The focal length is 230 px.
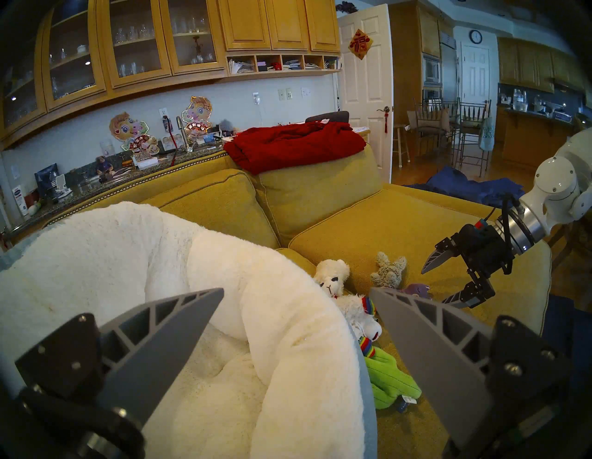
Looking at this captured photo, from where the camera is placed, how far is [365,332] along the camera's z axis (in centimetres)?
37.1

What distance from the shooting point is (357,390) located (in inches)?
6.70

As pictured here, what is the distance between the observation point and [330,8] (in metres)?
1.898

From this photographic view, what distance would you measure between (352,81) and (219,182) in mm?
2589

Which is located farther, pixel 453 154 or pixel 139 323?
pixel 453 154

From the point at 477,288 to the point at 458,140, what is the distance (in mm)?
4160

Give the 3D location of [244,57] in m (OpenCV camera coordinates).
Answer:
(-0.420, -1.401, 1.657)

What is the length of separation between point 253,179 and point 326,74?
243.0cm

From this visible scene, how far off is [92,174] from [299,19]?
2.174 m

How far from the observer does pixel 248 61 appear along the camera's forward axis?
1.697m

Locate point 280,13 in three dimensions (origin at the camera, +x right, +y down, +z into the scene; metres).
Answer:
(-0.136, -1.872, 1.641)

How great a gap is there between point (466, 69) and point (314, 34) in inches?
148.74

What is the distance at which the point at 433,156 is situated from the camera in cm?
348.6

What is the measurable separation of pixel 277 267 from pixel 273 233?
0.487 metres

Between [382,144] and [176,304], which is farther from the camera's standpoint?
[382,144]

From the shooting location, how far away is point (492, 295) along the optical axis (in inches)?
12.54

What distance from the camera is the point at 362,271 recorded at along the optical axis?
555 millimetres

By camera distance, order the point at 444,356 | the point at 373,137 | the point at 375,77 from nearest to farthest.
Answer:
1. the point at 444,356
2. the point at 375,77
3. the point at 373,137

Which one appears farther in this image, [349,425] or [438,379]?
[349,425]

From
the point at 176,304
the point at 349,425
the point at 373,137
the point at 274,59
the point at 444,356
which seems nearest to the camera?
the point at 444,356

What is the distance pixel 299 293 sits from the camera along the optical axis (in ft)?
0.839

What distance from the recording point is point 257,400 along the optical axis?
9.86 inches

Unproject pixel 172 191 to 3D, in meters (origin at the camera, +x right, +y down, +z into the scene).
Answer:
(-0.371, -0.117, 0.651)
